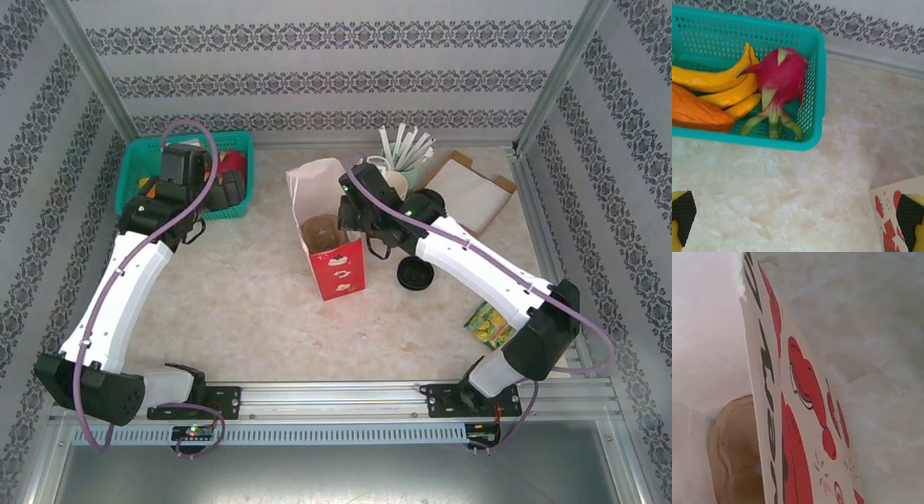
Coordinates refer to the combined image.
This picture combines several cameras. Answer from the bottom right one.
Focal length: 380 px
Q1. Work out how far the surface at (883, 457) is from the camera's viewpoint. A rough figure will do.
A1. about 33 cm

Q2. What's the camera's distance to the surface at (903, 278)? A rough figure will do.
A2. about 39 cm

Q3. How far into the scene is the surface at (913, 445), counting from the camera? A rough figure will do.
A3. about 33 cm

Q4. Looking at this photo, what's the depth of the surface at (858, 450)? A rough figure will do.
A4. about 34 cm

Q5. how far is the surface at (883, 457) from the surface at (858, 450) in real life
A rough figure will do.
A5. about 2 cm

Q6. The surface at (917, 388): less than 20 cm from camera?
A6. no

